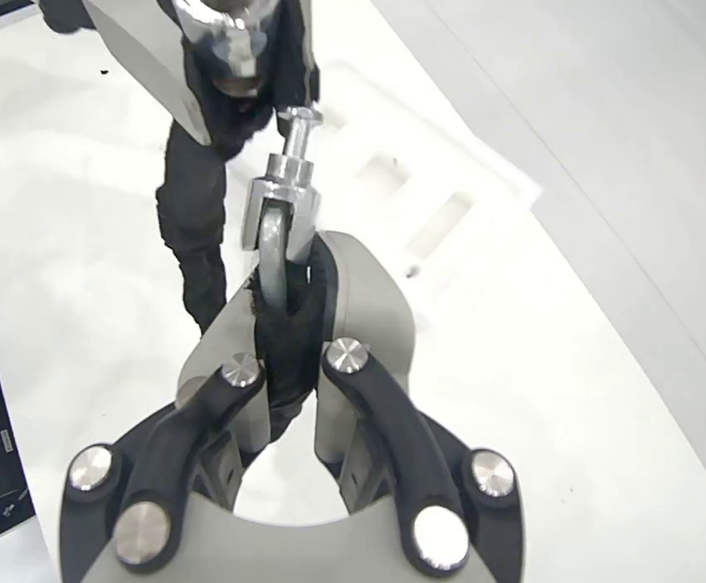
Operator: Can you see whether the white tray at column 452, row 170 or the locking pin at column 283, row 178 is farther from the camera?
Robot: The white tray
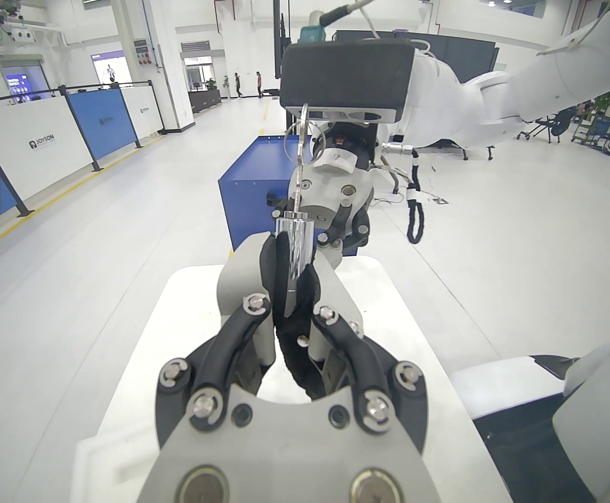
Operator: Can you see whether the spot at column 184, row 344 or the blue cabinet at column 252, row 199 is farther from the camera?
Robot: The blue cabinet at column 252, row 199
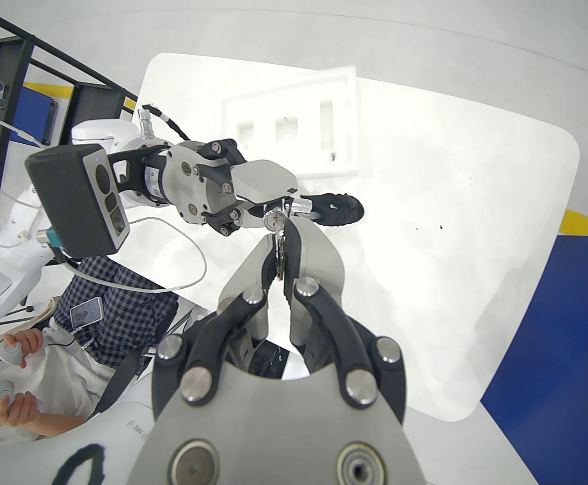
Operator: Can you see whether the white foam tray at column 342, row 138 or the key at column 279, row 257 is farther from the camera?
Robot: The white foam tray
